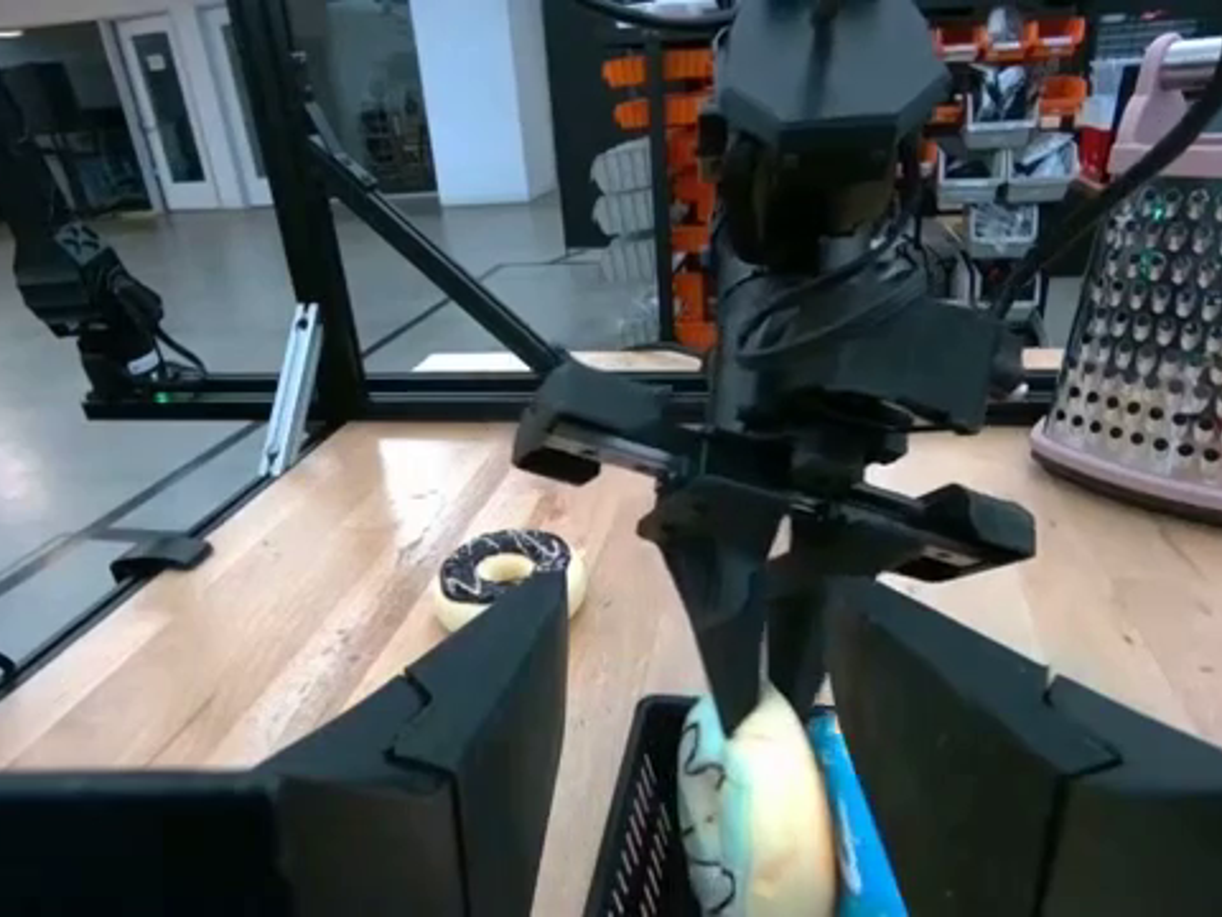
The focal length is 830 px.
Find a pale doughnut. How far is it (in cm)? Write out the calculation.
Pixel: (505, 556)
Edge pixels: (435, 586), (584, 567)
Size in the image = √((584 - 435)² + (586 - 567)²) = 150 px
Physical size ≈ 7.9 cm
Depth = focal length × physical size / size in the image = 830 × 7.9 / 150 = 43.7 cm
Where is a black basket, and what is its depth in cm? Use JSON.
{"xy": [642, 880], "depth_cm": 27.4}
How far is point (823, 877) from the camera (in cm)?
22.3
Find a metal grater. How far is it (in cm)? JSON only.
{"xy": [1190, 416], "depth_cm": 46.6}
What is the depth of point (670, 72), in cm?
247.0
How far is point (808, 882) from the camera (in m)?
0.221
